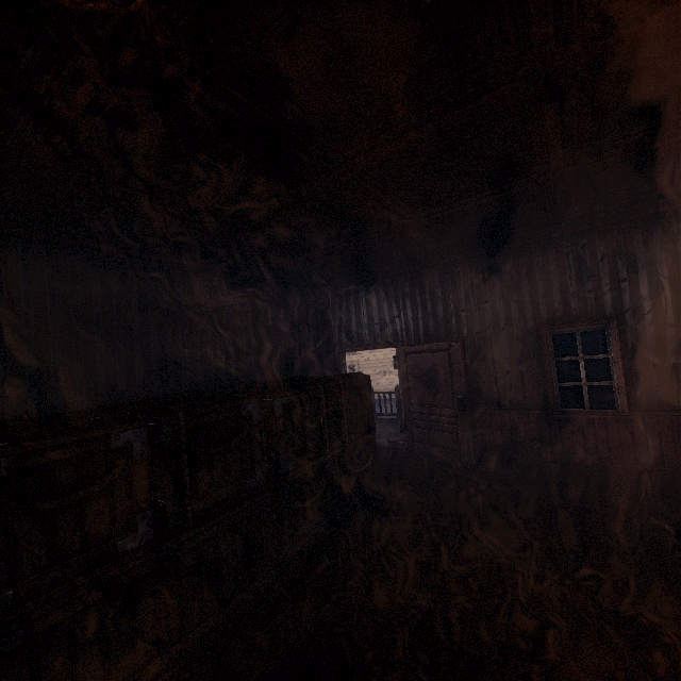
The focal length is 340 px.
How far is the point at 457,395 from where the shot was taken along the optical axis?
20.2 ft

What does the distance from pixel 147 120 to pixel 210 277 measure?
11.1ft

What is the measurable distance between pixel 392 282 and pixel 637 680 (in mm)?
6414

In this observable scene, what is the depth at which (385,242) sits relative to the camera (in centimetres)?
573

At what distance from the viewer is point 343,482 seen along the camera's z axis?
14.5 feet

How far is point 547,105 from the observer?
273 cm

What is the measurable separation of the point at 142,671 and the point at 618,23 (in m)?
5.09

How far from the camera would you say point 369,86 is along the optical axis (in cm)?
237

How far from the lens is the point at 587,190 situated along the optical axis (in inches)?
175

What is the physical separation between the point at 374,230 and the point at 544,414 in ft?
14.0

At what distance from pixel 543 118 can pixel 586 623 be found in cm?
397

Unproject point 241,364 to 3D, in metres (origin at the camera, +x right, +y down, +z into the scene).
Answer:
(-1.77, 0.43, 6.05)

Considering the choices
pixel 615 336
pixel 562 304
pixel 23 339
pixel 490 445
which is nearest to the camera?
pixel 23 339

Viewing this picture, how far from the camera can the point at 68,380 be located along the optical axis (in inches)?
157

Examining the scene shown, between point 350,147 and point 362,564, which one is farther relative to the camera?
point 362,564

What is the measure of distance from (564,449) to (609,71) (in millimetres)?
5302

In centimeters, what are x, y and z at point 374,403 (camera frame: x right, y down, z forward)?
(113, 213, 1143)

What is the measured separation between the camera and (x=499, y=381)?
20.6 feet

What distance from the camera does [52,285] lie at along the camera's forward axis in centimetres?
396

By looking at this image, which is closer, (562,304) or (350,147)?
(350,147)

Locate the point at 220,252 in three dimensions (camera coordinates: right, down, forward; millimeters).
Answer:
(-1925, -1412, 5477)

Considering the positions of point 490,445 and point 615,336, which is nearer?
point 615,336

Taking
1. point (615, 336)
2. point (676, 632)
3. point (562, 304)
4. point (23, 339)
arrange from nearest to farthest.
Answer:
1. point (676, 632)
2. point (23, 339)
3. point (615, 336)
4. point (562, 304)
